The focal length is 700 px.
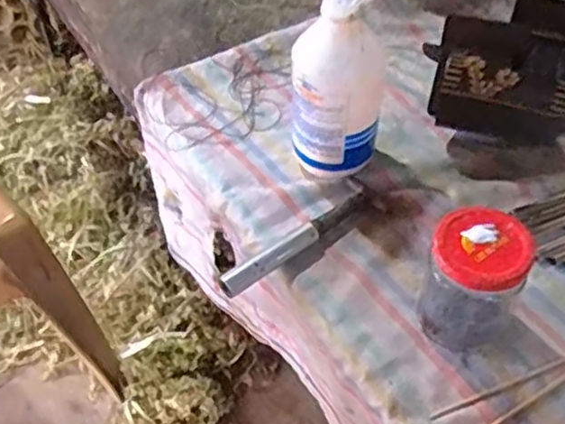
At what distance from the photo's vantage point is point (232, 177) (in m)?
0.620

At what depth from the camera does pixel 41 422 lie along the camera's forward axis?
103.1 centimetres

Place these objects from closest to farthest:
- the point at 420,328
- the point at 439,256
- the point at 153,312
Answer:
1. the point at 439,256
2. the point at 420,328
3. the point at 153,312

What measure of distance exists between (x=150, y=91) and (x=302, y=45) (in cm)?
21.5

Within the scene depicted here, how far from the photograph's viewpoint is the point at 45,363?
1.097 meters

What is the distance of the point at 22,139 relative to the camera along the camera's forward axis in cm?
115.4

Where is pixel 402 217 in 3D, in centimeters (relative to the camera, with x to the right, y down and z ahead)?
(10.0, 0.5, 58.3)

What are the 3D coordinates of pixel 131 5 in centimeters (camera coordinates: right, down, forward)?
(-16.9, -23.0, 79.7)

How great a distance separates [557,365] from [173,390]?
652mm

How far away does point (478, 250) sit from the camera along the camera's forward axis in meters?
0.453

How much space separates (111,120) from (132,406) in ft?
1.513

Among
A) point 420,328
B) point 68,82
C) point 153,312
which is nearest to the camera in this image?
point 420,328

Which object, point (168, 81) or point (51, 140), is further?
point (51, 140)

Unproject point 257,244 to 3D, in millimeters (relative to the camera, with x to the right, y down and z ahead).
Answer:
(-21, 27, 583)

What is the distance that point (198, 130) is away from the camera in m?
0.665

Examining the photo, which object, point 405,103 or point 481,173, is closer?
point 481,173

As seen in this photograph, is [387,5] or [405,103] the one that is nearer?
[405,103]

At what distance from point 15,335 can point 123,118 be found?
0.391m

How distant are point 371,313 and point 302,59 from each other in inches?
7.94

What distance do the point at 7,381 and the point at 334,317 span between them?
2.480 feet

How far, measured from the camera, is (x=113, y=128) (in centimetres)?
115.4

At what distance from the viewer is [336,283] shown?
542mm

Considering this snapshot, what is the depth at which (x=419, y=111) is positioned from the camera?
67.3 centimetres
